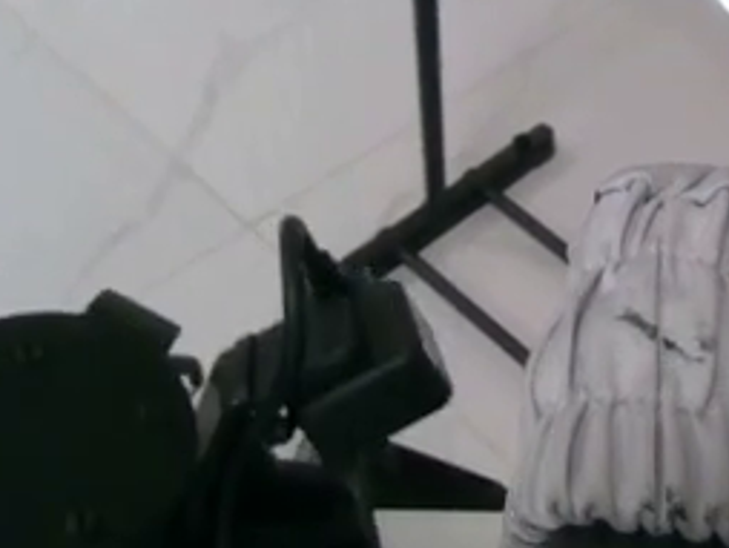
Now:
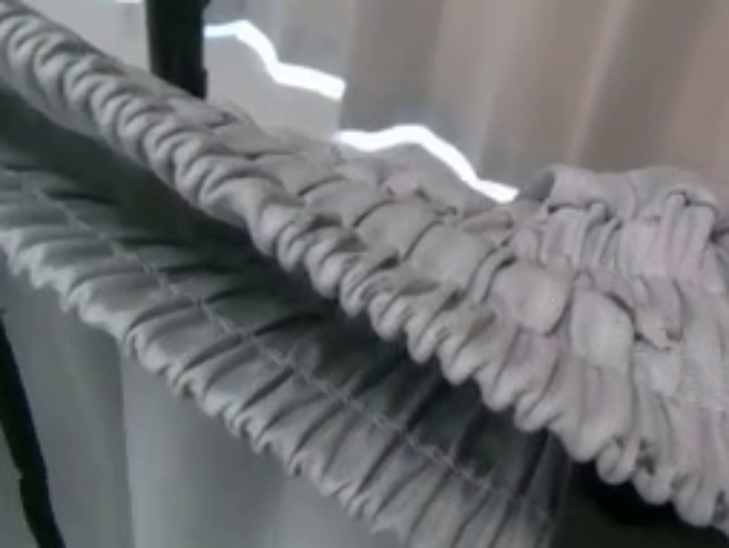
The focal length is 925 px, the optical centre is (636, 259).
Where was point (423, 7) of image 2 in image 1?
out of view
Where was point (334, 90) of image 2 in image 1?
out of view
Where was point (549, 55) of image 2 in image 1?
out of view
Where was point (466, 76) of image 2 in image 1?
out of view
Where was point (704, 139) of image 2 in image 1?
out of view
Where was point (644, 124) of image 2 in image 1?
out of view
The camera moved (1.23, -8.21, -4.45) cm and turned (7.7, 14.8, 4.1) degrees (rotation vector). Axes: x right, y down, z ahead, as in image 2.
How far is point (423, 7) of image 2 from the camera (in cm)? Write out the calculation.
In image 1: out of view, so can't triangulate
Estimated depth ≈ 144.3 cm
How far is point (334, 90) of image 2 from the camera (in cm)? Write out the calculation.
In image 1: out of view, so can't triangulate
Estimated depth ≈ 160.7 cm
